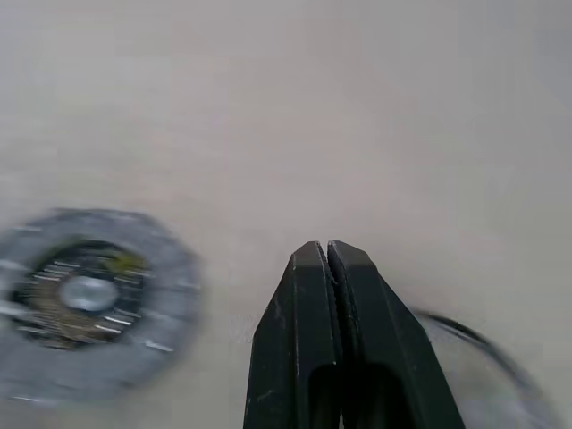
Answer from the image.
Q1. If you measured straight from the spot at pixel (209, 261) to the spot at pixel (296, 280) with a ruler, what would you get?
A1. 91 millimetres.

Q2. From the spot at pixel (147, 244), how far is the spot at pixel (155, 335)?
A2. 43 millimetres.

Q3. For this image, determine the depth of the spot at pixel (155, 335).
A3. 129 millimetres.

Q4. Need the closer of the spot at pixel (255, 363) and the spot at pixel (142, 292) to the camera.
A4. The spot at pixel (255, 363).

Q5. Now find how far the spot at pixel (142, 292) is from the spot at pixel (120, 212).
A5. 46 millimetres.

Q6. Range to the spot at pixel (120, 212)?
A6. 164 millimetres.

